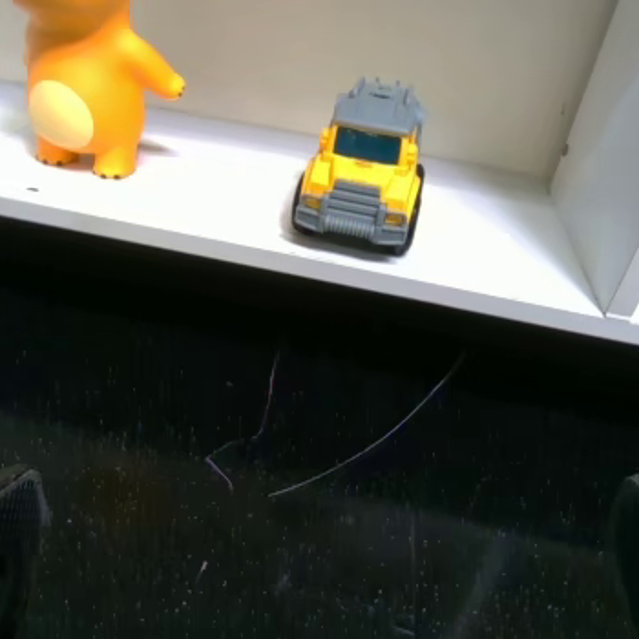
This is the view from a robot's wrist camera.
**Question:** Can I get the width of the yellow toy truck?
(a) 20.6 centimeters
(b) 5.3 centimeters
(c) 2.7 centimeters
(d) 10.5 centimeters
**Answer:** (b)

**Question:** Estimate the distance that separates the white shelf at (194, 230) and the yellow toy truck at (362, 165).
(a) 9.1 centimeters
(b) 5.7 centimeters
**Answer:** (a)

